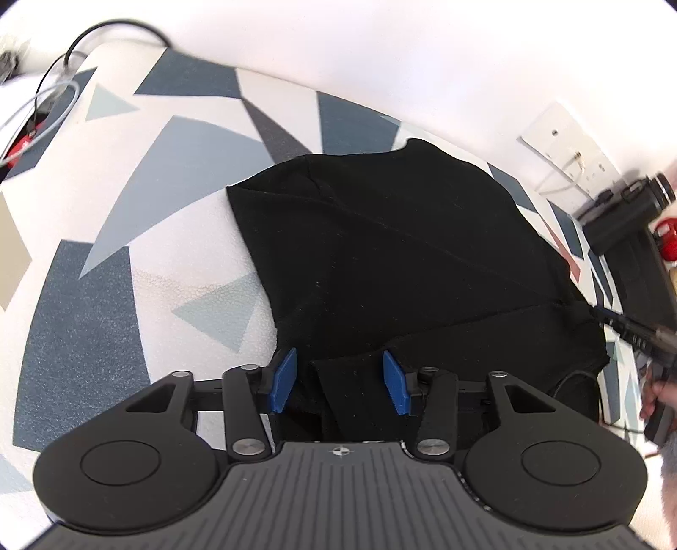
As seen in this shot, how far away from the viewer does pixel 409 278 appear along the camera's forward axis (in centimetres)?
21.9

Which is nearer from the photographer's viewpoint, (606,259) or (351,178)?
(351,178)

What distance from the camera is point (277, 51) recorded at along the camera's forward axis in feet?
0.867

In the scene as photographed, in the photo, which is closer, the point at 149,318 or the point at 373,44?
the point at 149,318

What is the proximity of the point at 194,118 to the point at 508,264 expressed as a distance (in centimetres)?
32.3

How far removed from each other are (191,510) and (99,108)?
0.301 meters

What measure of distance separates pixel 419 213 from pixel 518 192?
26.5 centimetres

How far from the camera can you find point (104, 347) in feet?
0.431

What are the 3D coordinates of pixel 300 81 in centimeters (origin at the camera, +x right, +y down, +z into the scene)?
(-4.3, -22.0, 30.0)

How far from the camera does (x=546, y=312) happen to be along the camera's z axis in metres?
0.274

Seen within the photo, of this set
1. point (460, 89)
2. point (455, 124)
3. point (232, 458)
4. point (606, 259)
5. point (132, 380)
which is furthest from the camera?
point (606, 259)

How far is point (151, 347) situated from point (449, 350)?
185 millimetres

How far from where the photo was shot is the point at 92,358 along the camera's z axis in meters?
0.126

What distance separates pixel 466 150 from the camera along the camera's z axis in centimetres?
39.6

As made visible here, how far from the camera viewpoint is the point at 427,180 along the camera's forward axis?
0.291 m

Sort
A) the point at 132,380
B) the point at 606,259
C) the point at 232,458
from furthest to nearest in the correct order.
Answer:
the point at 606,259
the point at 132,380
the point at 232,458

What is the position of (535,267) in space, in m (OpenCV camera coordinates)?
(0.225, -0.014, 0.315)

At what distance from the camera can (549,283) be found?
317mm

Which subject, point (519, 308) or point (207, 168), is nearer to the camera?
point (207, 168)

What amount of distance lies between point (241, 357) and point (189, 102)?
22.2cm

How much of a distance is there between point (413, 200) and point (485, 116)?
21.1 cm

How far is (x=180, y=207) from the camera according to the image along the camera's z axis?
182 millimetres

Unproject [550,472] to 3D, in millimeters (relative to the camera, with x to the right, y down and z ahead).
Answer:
(42, 39, 44)
